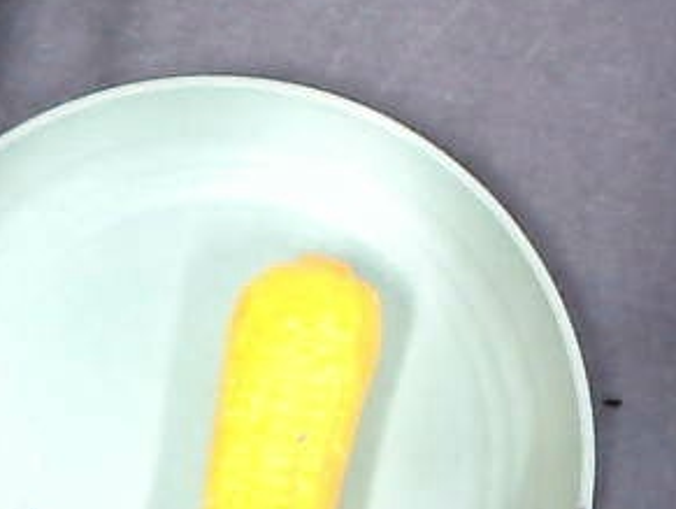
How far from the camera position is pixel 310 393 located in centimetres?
25.3

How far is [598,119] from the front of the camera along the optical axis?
12.60 inches

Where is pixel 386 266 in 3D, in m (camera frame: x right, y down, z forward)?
(0.014, 0.003, 0.298)

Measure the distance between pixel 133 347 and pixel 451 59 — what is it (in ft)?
0.428

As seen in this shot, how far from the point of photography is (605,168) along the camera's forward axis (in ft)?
1.034

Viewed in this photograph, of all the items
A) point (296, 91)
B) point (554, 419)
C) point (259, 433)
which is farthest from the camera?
point (296, 91)

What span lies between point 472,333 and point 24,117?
0.493 feet

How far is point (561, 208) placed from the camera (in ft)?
1.022

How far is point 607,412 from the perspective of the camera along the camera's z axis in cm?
29.2

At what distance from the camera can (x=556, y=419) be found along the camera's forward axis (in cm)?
27.2

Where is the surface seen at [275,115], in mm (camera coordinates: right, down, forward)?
(-18, -39, 296)

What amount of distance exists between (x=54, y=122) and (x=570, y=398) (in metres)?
0.158

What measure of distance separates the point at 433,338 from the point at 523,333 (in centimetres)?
2.6

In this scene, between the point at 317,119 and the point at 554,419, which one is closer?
the point at 554,419

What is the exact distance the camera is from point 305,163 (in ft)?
0.984

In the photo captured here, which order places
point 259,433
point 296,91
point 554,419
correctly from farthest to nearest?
point 296,91 → point 554,419 → point 259,433

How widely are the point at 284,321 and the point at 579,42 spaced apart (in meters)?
0.137

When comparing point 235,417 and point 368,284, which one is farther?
point 368,284

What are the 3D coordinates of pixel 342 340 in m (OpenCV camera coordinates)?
(0.001, 0.021, 0.258)

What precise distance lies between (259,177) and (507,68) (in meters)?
0.085

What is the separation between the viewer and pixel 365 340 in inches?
10.34

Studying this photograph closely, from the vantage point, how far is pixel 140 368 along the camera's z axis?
29.1 centimetres

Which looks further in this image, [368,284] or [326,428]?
[368,284]
